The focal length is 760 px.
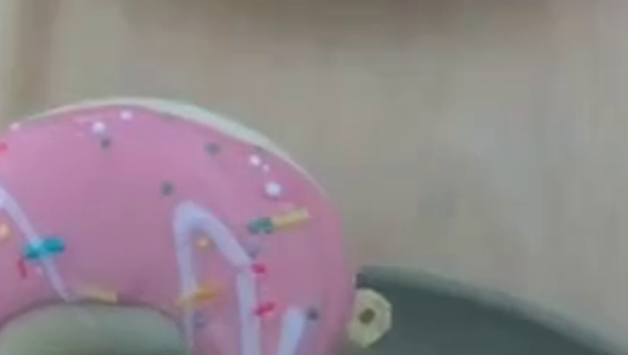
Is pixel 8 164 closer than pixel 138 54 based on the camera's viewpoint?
Yes

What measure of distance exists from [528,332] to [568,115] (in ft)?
0.15

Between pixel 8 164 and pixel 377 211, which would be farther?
pixel 377 211

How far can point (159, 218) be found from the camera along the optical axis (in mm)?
84

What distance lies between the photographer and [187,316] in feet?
0.27

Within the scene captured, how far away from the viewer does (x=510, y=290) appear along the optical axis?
0.16 metres

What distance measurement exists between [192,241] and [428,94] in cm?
9.6

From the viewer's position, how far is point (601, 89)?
0.548 ft

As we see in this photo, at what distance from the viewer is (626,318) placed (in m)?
0.16

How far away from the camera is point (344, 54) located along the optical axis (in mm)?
170

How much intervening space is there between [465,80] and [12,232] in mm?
110

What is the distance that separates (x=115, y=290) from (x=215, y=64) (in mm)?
96

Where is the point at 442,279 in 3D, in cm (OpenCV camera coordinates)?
(2.5, 2.1, 16.0)

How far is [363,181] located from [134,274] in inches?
3.46

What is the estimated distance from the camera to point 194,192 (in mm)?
84

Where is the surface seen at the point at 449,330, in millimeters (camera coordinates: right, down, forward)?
(26, 31, 158)

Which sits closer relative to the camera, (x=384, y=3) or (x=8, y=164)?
(x=8, y=164)

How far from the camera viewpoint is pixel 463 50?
17.0 centimetres

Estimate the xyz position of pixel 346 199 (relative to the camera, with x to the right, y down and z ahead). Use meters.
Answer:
(0.006, 0.005, 0.164)

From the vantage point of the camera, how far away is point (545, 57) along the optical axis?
16.9 centimetres
